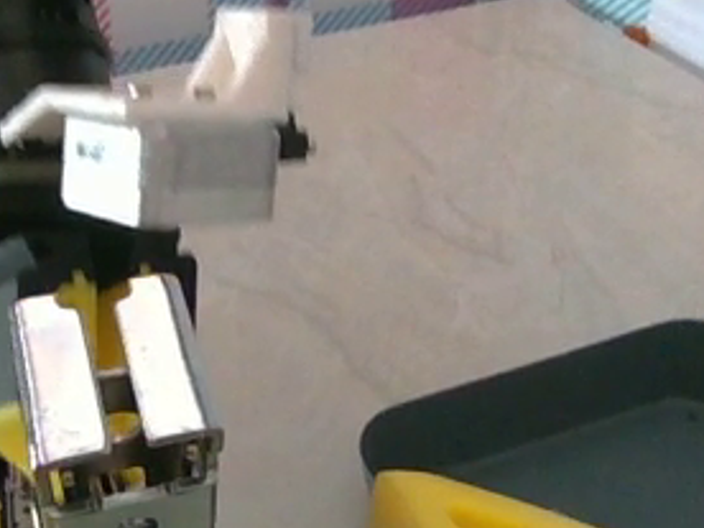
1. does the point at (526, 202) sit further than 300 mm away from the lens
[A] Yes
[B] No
A
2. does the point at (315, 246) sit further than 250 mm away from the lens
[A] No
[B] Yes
B
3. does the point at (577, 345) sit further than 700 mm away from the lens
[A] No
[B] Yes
A
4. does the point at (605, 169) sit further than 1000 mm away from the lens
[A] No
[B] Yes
A
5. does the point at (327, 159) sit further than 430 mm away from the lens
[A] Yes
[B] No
A
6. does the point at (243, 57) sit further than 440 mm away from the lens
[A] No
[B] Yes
A
